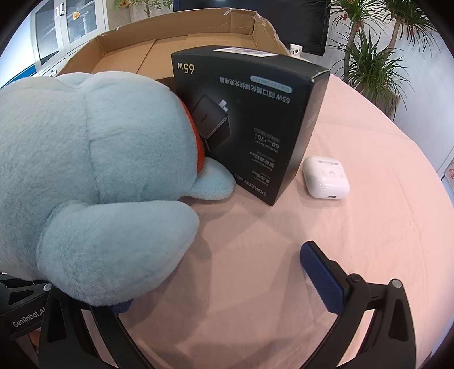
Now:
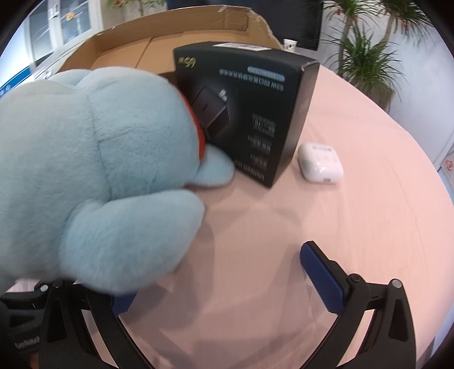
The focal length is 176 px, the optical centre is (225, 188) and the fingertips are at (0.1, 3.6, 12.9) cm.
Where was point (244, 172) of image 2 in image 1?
[245, 187]
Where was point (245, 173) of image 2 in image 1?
[246, 188]
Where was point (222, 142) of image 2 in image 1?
[222, 155]
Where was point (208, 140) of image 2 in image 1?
[208, 152]
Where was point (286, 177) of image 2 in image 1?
[289, 194]
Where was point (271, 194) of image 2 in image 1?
[273, 210]
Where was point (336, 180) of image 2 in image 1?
[342, 196]
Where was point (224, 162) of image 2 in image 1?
[224, 176]
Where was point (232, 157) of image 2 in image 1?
[232, 172]
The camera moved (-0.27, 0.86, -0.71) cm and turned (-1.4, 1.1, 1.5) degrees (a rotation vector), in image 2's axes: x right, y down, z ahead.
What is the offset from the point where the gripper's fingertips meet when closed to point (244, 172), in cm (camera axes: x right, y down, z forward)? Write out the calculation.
Match in image 1: (245, 187)
Lens distortion: small
Without the rotation = (245, 187) rotated by (1.4, -1.1, -1.5) degrees = (242, 182)
Parallax in y = 182 − 172 = 10 px
Pixels from centre = 182 − 188 = -6 px
Depth = (focal length × move down − pixels from centre × move ahead) / parallax = (176 × 0.86 − (-6) × (-0.71)) / 10 = (151.36 − 4.26) / 10 = 147.1 / 10 = 14.7 cm
Right of the camera = (x − centre x) × depth / focal length = (244 − 225) × 14.7 / 176 = 1.6 cm
Down from the camera = (y − centre y) × depth / focal length = (172 − 188) × 14.7 / 176 = -1.3 cm
From the fingertips = (right, down, depth) − fingertips = (1.6, -1.3, 14.7) − (0.1, 3.6, 12.9) = (1.5, -4.9, 1.8) cm
Between the fingers? no
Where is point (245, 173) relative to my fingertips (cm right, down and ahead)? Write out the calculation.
Match in image 1: (246, 188)
Lens distortion: small
Without the rotation = (246, 188) rotated by (1.4, -1.1, -1.5) degrees = (243, 183)
Parallax in y = 183 − 173 = 10 px
Pixels from centre = 183 − 188 = -5 px
Depth = (focal length × move down − pixels from centre × move ahead) / parallax = (176 × 0.86 − (-5) × (-0.71)) / 10 = (151.36 − 3.55) / 10 = 147.81 / 10 = 14.8 cm
Right of the camera = (x − centre x) × depth / focal length = (245 − 225) × 14.8 / 176 = 1.7 cm
Down from the camera = (y − centre y) × depth / focal length = (173 − 188) × 14.8 / 176 = -1.3 cm
From the fingertips = (right, down, depth) − fingertips = (1.7, -1.3, 14.8) − (0.1, 3.6, 12.9) = (1.6, -4.9, 1.9) cm
Between the fingers? no
